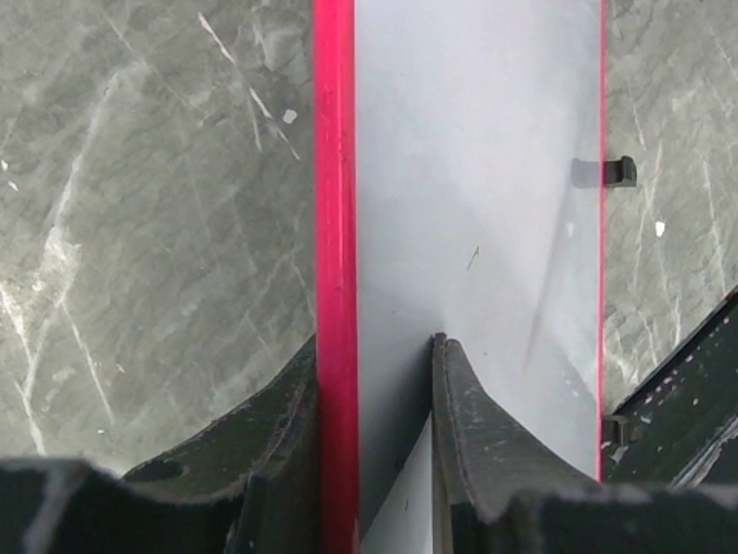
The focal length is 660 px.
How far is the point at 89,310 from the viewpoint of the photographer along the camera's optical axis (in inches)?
11.89

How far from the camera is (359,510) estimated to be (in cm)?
11.6

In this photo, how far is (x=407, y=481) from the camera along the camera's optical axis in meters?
0.137

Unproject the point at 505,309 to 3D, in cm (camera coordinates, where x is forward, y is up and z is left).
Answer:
(18.4, -0.9, -3.9)

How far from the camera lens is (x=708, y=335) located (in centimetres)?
42.9

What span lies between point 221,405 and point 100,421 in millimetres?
53

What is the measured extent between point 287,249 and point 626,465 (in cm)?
25.3

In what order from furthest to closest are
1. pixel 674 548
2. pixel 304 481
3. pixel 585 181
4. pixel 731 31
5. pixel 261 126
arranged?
pixel 731 31 → pixel 261 126 → pixel 585 181 → pixel 304 481 → pixel 674 548

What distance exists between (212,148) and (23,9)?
94 mm

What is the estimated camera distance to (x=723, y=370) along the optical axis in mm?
433

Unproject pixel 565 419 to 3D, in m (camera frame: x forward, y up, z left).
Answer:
(0.234, -0.051, -0.071)

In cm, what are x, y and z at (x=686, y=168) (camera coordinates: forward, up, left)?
(41.6, 7.1, -20.8)

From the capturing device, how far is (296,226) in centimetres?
33.2

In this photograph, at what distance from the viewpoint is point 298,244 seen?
1.091ft

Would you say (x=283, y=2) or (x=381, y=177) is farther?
(x=283, y=2)

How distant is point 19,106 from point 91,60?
0.118 feet

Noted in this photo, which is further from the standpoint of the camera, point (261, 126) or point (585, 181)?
point (261, 126)

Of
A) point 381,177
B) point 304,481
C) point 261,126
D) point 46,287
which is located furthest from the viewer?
point 261,126

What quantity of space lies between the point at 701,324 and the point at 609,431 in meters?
0.101

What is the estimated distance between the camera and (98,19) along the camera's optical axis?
298 millimetres

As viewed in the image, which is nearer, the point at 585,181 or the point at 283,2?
the point at 585,181

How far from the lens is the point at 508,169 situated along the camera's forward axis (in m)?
0.182

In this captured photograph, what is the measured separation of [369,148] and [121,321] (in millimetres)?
221
